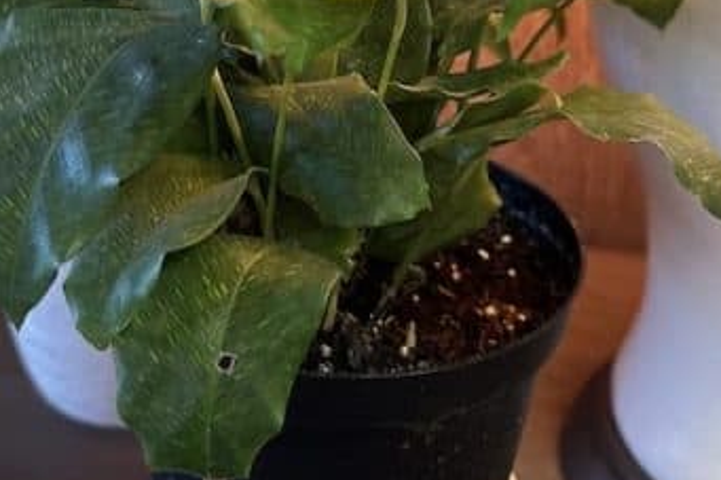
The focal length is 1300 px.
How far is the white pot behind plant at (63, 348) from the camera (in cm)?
76.8
